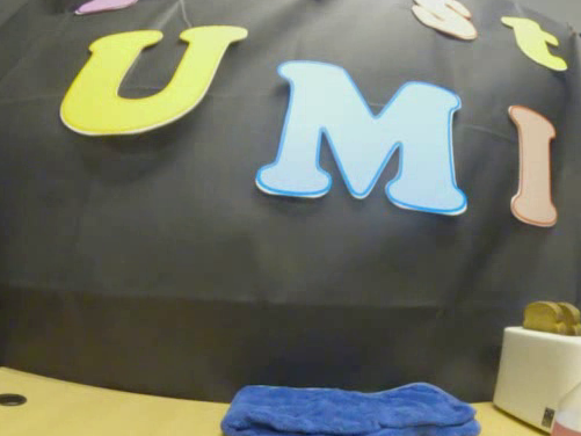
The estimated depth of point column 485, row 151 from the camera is 697 millimeters.
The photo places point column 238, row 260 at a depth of 585 millimeters.
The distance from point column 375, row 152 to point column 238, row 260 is 323 millimeters.
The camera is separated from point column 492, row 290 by 620 millimeters.
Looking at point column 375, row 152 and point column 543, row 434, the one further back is point column 375, row 152.
